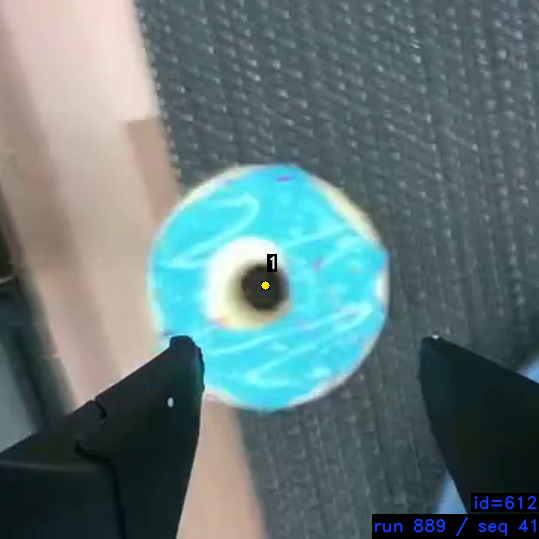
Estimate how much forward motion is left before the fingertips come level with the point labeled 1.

4.0 cm.

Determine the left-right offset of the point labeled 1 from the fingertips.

Left 1.1 cm.

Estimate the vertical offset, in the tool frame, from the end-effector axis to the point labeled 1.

Up 0.1 cm.

